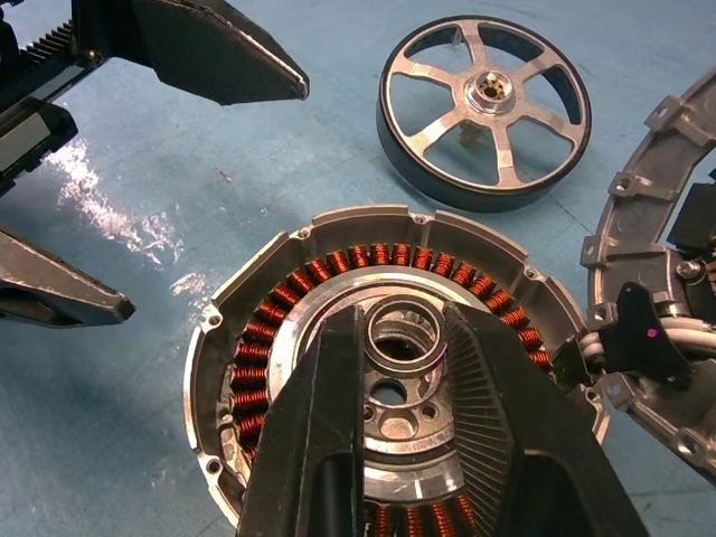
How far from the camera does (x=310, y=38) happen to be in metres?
0.247

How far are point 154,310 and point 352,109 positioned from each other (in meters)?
0.127

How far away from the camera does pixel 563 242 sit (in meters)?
0.162

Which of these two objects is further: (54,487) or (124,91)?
(124,91)

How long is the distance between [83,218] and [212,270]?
0.060 meters

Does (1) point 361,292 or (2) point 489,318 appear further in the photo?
(1) point 361,292

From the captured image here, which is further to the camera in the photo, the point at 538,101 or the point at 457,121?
the point at 538,101

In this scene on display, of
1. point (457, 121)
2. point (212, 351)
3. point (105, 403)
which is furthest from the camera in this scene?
point (457, 121)

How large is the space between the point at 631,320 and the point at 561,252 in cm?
7.0

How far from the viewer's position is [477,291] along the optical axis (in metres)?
0.120

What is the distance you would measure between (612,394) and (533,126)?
0.143 metres

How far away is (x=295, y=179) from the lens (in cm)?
18.1

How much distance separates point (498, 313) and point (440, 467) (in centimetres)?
4.5

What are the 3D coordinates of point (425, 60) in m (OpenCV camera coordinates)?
(0.038, -0.109, 0.229)

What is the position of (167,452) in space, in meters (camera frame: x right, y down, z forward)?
(-0.051, 0.050, 0.120)

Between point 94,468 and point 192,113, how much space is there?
0.155m

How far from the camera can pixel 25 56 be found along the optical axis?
0.385 feet

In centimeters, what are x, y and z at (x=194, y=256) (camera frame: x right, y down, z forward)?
(-5.7, -0.5, 15.9)

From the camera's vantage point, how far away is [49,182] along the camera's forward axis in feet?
0.590

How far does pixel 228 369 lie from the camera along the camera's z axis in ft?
0.366

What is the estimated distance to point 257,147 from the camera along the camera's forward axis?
0.632 feet

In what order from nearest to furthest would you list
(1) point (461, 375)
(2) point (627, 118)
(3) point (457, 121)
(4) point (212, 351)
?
(1) point (461, 375) < (4) point (212, 351) < (3) point (457, 121) < (2) point (627, 118)

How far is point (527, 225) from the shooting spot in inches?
6.58
